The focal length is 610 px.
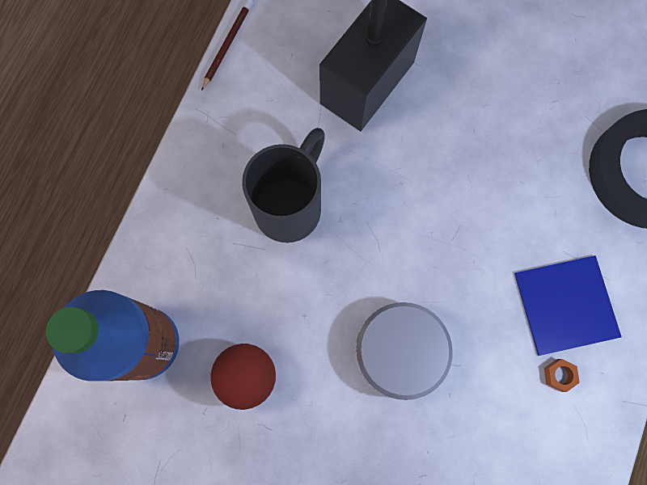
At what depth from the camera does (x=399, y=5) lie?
0.547 metres

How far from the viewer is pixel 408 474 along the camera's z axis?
54.1 centimetres

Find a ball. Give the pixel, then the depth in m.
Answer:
(243, 376), 0.503 m

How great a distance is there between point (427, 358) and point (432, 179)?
0.588ft

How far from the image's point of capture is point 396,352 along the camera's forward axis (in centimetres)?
52.9

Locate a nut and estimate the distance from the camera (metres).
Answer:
(570, 373), 0.553 metres

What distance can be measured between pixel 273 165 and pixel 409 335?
0.195 m

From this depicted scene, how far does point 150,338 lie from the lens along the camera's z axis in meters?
0.471

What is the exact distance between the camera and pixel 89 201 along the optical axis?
1.208 m

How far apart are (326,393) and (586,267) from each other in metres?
0.274

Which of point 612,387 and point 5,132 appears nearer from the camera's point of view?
point 612,387

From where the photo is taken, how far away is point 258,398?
512mm

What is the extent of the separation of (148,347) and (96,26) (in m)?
0.729

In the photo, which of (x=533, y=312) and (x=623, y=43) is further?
(x=623, y=43)

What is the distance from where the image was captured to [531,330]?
1.855ft

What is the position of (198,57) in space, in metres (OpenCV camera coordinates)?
(-0.301, -0.445, 1.457)

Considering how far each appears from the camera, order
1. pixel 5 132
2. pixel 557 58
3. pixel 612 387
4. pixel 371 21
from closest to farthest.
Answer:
pixel 371 21 < pixel 612 387 < pixel 557 58 < pixel 5 132

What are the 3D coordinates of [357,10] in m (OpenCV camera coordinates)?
(0.035, -0.246, 0.640)

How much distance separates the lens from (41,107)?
94.0 centimetres

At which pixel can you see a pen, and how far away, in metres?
(227, 43), 0.624 metres

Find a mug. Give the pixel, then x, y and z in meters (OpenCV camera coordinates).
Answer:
[285, 188], at (-0.037, -0.053, 0.593)
